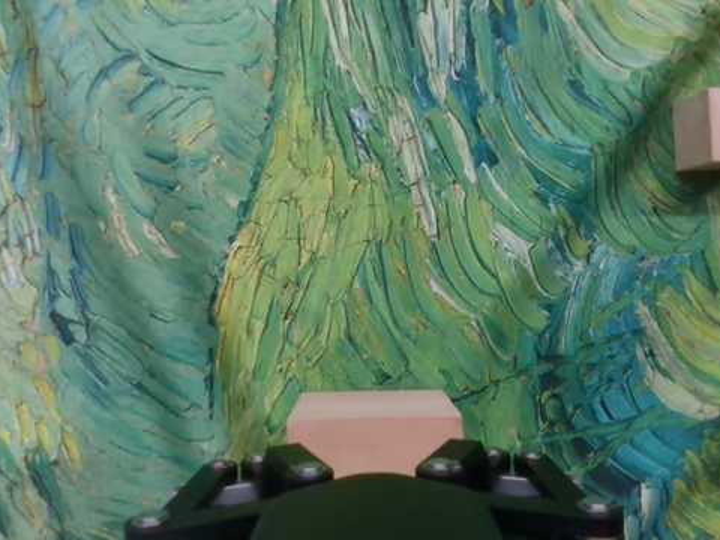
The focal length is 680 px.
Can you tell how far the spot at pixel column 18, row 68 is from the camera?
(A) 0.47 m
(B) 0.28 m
(B) 0.28 m
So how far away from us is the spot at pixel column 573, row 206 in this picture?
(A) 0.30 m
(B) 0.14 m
(A) 0.30 m
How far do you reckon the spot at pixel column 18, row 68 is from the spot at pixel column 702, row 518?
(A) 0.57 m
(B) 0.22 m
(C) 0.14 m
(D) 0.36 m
(D) 0.36 m
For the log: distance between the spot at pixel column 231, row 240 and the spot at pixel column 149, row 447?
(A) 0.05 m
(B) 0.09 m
(B) 0.09 m
